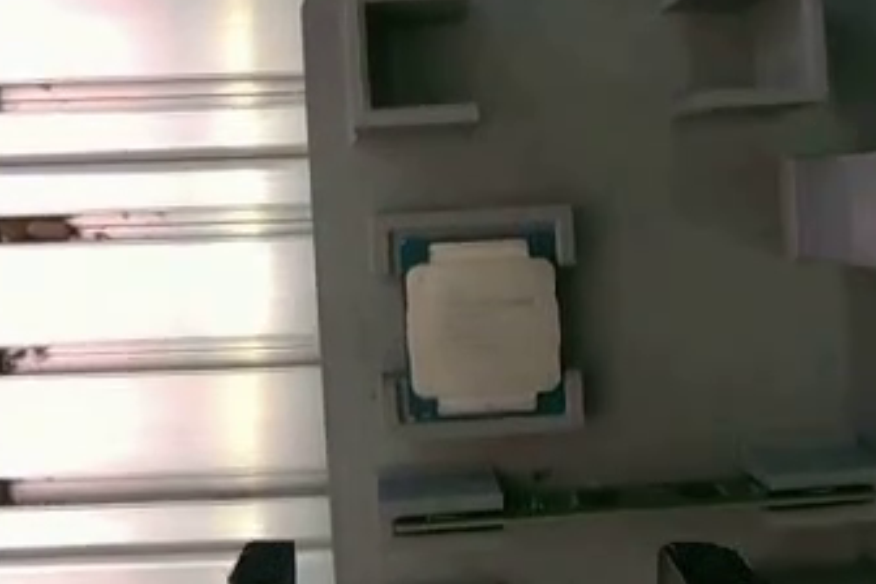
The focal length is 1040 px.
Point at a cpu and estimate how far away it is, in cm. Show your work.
Pixel: (481, 329)
Opposite edges: (479, 245), (487, 414)
Span in the image = √((487 - 479)² + (414 - 245)²) = 169 px
Actual span ≈ 4.8 cm
Depth = focal length × actual span / span in the image = 1040 × 4.8 / 169 = 29.5 cm
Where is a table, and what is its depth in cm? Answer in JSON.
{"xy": [134, 61], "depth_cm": 31.2}
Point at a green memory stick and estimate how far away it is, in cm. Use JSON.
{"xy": [632, 501], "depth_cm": 29.8}
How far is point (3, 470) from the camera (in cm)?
31.1
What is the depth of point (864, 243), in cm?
26.5
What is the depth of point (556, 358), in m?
0.29
